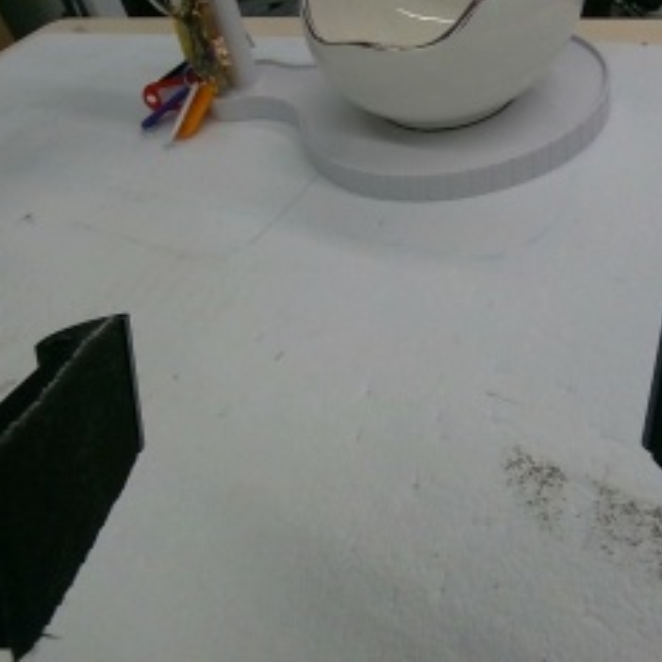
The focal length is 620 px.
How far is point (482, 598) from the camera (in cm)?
16.9
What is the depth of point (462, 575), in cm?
17.5
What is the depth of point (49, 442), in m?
0.074
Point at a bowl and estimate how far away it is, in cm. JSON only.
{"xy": [431, 49], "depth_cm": 25.6}
